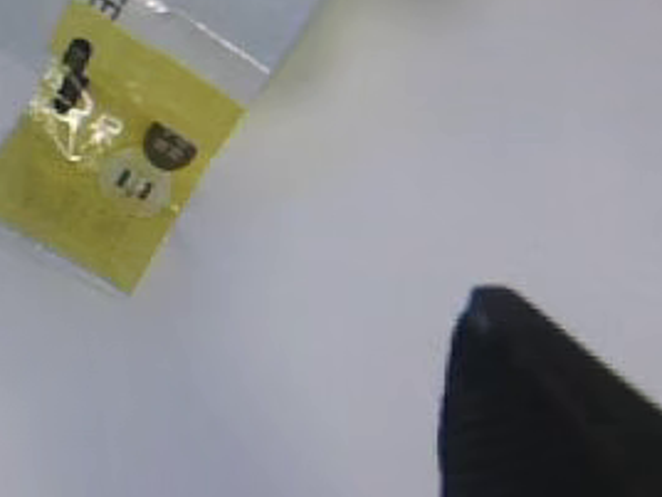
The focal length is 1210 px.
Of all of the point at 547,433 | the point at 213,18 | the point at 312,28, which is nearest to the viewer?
the point at 547,433

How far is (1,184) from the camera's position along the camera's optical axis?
23.3 cm

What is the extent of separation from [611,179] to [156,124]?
0.09 metres

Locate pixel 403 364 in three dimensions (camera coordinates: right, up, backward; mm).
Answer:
(14, -23, -257)

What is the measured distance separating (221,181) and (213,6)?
0.05m

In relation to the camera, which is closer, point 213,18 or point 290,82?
point 213,18

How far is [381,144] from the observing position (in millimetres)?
245

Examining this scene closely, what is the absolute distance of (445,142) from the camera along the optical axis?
0.24 metres

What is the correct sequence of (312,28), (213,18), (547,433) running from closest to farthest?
(547,433) → (213,18) → (312,28)

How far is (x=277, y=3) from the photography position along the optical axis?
0.21 metres

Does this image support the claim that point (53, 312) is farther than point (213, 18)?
Yes

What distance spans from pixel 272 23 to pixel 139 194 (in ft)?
0.17

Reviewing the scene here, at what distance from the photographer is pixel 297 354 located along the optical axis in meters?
0.26

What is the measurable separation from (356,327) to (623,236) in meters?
0.06

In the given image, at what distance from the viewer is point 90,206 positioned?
0.24 metres

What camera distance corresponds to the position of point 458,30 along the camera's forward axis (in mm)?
238

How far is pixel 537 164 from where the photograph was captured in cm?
24.5

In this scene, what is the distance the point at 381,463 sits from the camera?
0.26 meters

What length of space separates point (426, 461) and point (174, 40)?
105mm

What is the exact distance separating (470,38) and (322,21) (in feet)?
0.09

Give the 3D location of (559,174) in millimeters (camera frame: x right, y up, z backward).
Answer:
(44, 15, -246)

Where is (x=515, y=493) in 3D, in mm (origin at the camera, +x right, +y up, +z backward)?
(14, -19, -106)

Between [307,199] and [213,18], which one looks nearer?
[213,18]
